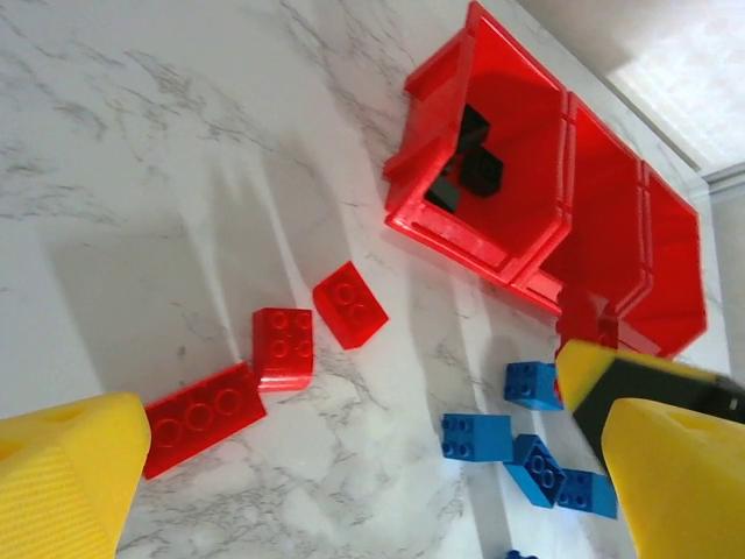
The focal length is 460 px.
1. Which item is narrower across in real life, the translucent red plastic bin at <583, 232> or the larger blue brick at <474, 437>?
larger blue brick
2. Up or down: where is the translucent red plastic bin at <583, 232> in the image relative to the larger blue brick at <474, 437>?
up
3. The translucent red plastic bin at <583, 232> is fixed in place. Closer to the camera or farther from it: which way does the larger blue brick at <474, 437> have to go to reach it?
farther
